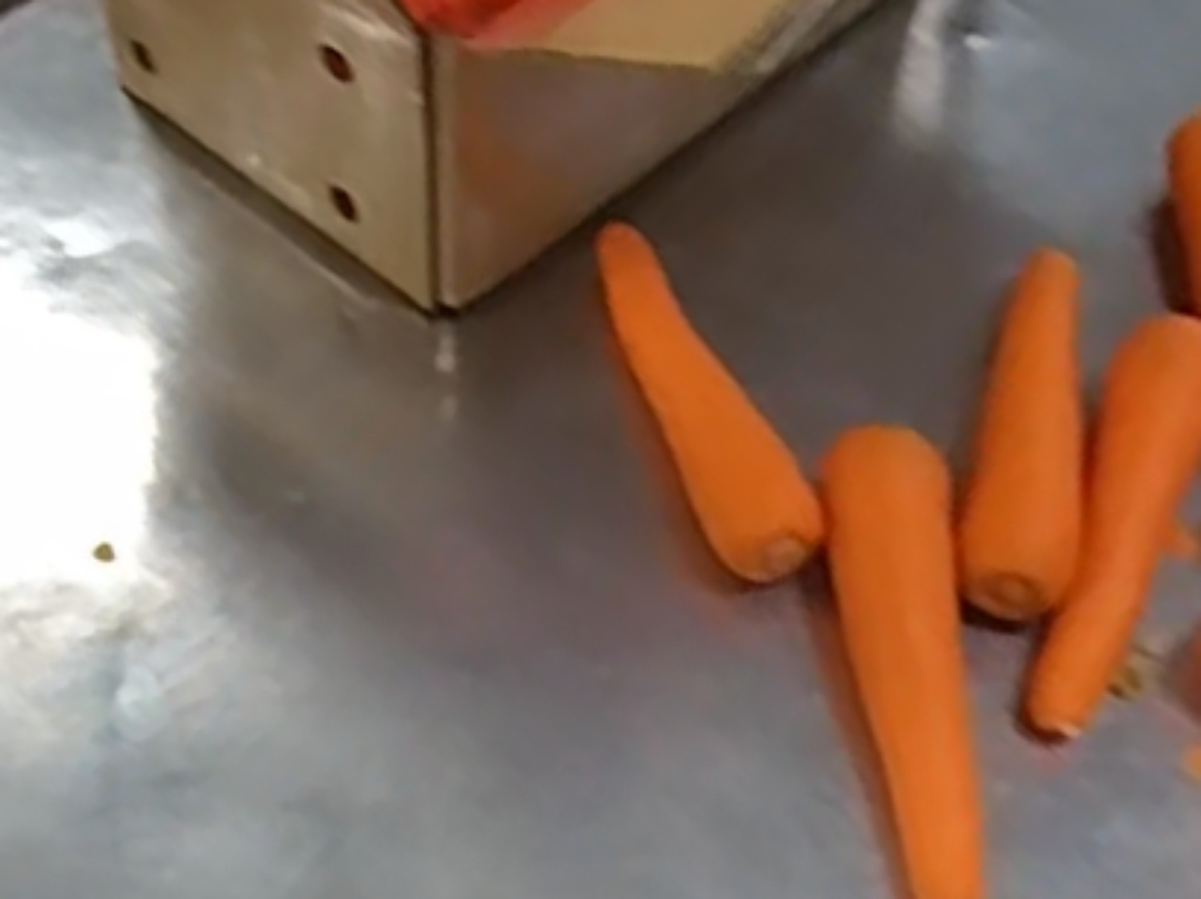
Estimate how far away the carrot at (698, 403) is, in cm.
70.1
